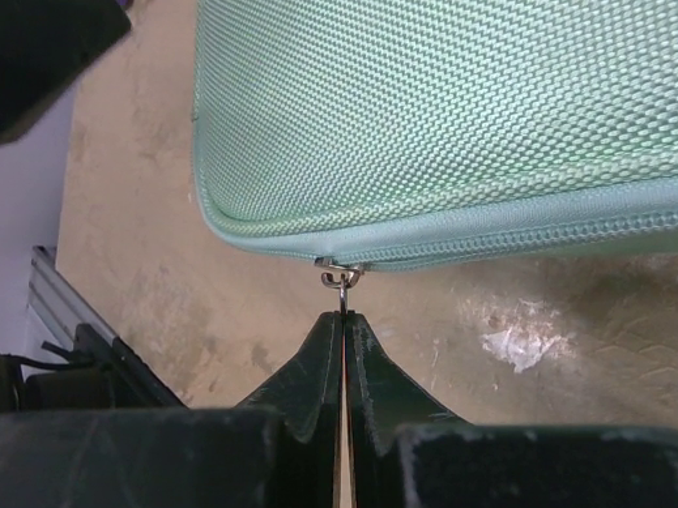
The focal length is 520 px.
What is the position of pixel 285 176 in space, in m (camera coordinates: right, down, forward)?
(-0.014, -0.020, 0.138)

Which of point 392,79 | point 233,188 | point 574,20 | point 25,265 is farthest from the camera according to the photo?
point 25,265

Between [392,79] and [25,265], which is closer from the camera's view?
[392,79]

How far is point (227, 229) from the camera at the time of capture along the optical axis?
15.6 centimetres

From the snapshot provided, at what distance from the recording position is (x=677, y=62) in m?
0.08

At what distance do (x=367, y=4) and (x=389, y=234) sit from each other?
55 mm

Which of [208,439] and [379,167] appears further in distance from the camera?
[379,167]

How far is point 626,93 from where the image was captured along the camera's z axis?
83 millimetres

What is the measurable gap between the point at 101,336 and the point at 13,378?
0.11 m

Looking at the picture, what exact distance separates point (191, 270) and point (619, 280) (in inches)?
10.95

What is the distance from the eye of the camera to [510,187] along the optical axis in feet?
0.31

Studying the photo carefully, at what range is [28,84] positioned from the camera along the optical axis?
0.574 ft

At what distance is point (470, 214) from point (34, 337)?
0.66m

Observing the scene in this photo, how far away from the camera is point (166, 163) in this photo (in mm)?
392

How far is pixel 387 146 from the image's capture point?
115mm

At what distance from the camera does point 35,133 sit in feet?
1.94

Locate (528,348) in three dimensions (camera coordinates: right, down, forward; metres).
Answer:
(0.069, 0.034, 0.183)

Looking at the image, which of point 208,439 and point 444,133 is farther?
point 444,133

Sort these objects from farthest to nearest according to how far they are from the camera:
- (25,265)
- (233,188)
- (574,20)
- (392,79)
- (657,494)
1. (25,265)
2. (233,188)
3. (392,79)
4. (574,20)
5. (657,494)

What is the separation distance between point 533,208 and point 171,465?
7.9cm

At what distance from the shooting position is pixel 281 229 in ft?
0.46

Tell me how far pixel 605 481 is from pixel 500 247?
0.07m

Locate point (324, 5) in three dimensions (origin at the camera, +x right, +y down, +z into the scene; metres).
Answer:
(-0.004, -0.062, 0.129)
